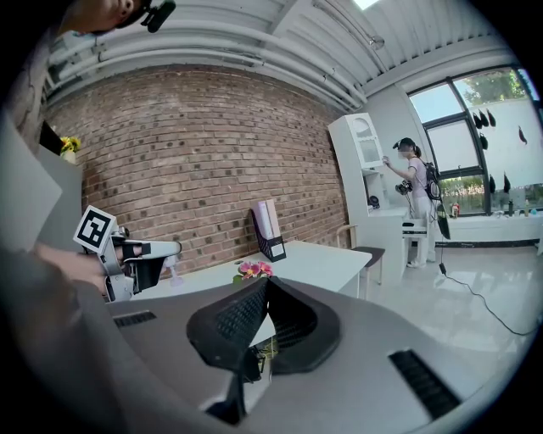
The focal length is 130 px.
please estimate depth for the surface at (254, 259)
0.752 m
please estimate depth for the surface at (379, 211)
1.249 m
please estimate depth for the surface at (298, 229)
1.079 m
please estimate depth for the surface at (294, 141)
1.128 m
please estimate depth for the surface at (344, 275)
0.412 m
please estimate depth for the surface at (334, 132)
1.281 m
